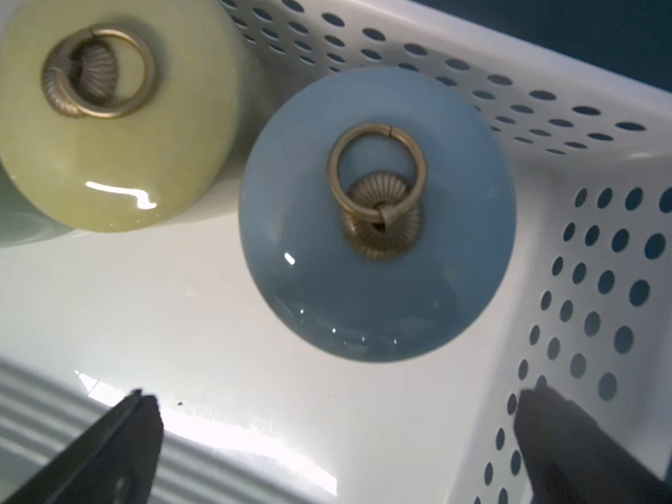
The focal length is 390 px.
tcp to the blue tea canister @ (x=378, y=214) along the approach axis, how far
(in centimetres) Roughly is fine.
Along the gripper's pointing direction, the blue tea canister @ (x=378, y=214) lies ahead of the fingertips by 2 cm.
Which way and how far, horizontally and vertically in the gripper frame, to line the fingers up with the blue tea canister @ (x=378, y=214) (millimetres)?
The in-plane displacement from the gripper axis to the blue tea canister @ (x=378, y=214) amounts to 10 mm right and 44 mm up.
